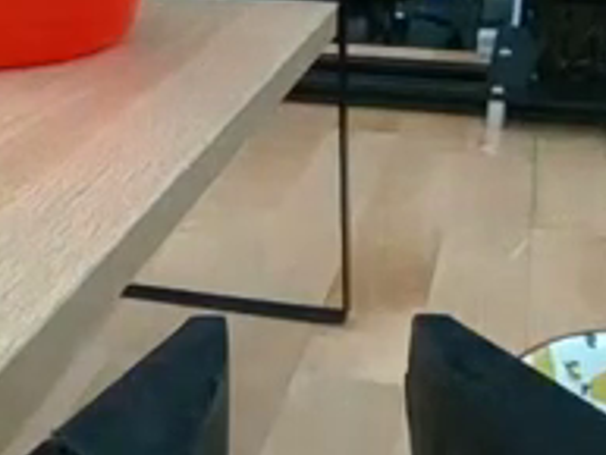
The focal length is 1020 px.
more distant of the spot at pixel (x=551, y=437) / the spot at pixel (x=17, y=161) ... The spot at pixel (x=17, y=161).
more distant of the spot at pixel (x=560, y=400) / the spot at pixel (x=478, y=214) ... The spot at pixel (x=478, y=214).
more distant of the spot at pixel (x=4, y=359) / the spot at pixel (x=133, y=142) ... The spot at pixel (x=133, y=142).
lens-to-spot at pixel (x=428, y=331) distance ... 4.1 in.
